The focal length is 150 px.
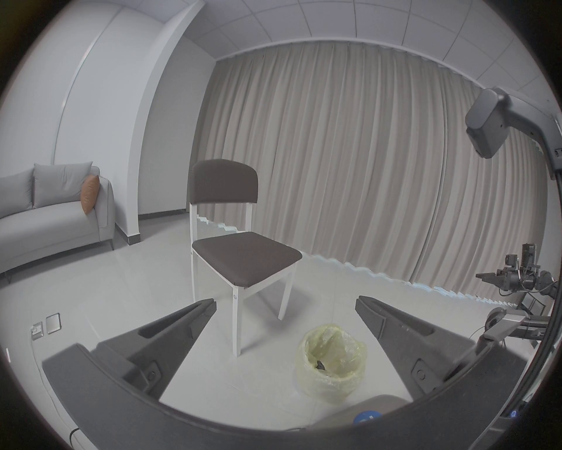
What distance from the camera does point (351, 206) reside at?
1.53m

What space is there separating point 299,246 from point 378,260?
92.5 centimetres

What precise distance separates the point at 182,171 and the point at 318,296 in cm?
262.0

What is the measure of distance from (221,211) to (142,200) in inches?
47.07

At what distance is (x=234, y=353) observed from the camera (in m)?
0.54

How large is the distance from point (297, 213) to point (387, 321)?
1.71 metres

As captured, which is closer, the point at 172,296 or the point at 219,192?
the point at 219,192

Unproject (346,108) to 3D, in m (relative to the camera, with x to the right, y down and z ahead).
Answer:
(0.728, -1.323, 1.359)

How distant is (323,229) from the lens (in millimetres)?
1695

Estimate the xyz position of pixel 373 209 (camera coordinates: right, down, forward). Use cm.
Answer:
(95.7, -17.2, 142.8)

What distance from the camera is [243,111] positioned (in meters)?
1.75

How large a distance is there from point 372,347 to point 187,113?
3.41 metres

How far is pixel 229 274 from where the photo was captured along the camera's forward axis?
0.45 meters

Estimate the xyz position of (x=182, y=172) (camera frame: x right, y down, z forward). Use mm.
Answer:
(-1634, -896, 2144)

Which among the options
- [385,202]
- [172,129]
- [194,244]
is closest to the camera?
[194,244]

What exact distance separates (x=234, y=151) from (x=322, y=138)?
3.846 ft

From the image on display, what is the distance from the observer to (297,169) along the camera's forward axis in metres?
1.65

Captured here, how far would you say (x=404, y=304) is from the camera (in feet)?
3.32

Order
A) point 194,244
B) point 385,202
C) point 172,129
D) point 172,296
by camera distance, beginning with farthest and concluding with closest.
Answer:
1. point 172,129
2. point 385,202
3. point 172,296
4. point 194,244

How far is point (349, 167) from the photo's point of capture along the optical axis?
144.3cm

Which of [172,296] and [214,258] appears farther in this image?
[172,296]

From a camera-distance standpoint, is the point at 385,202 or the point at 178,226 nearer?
the point at 385,202

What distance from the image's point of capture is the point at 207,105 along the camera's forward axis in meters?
1.95
